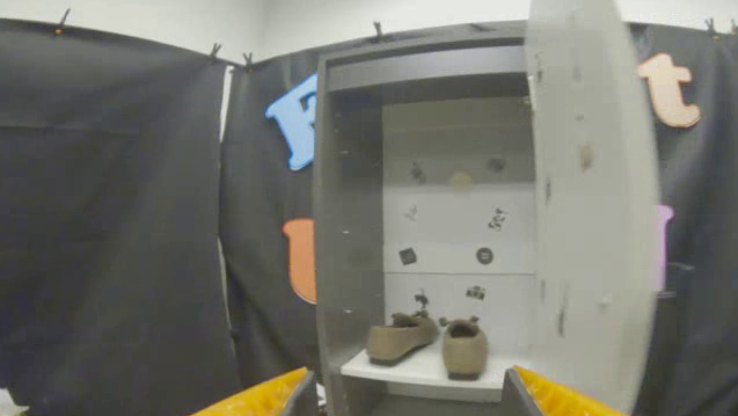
What depth would a depth sensor at the camera report for the shoe cabinet at [352, 270], in m?
Looking through the camera, the shoe cabinet at [352, 270] is about 0.710 meters away.
please estimate depth for the white shelf at [416, 372]
Report lengths in m.
In this image, the depth of the white shelf at [416, 372] is roughly 0.587 meters.
please estimate depth for pixel [359, 239]
Report lengths in m.
Measured from the camera, pixel [359, 239] is 0.747 meters away.
How much distance separates the camera from pixel [262, 276], in m?
From where the picture was taken, pixel [262, 276] is about 1.214 meters away.
